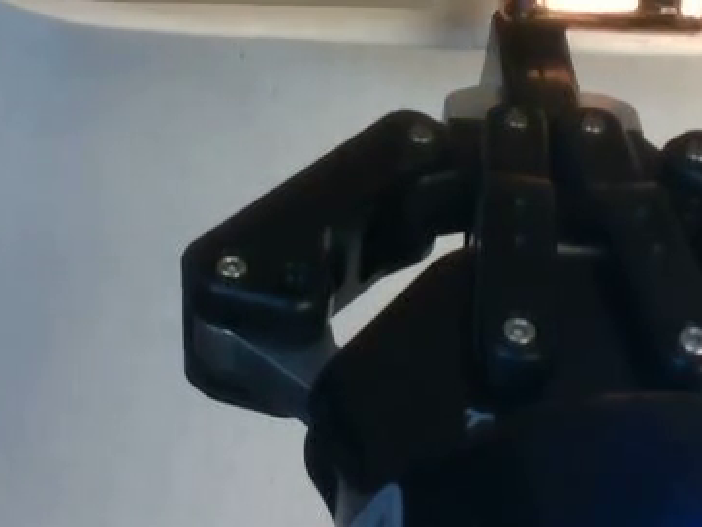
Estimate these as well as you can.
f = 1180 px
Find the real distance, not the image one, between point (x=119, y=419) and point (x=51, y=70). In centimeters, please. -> 14.8 centimeters
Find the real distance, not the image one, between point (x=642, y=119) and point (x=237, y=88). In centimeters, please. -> 15.5 centimeters
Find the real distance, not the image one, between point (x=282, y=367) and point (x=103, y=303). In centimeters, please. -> 32.9 centimeters
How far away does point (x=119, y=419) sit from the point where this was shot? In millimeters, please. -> 494 millimeters
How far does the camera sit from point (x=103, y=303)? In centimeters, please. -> 47.5 centimeters
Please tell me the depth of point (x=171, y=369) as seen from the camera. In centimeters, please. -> 48.6 centimeters
